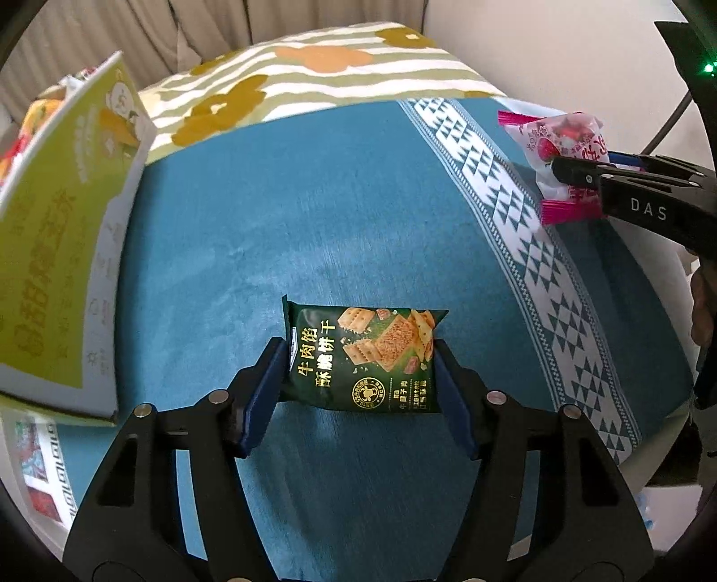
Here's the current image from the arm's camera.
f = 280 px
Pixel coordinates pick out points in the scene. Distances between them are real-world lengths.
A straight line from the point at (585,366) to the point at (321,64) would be 938 mm long.
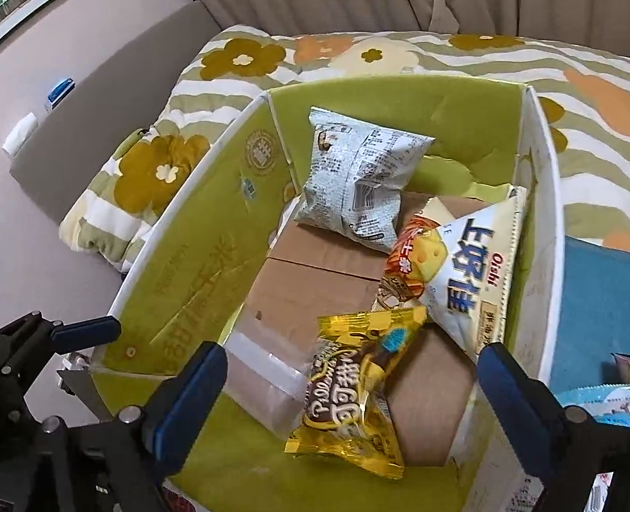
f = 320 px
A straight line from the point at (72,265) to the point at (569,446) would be 1130 mm long.
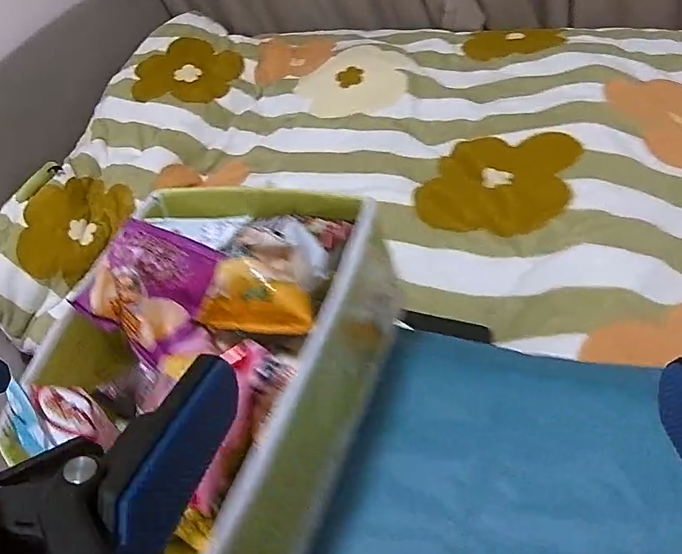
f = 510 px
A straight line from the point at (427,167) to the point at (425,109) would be 196 mm long.
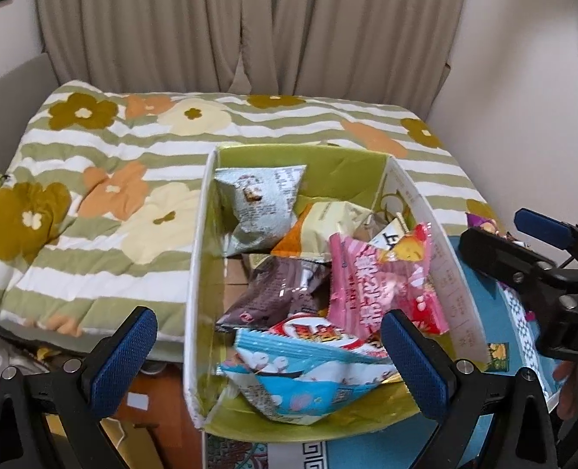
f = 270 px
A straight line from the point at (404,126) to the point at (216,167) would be 1289 mm long.
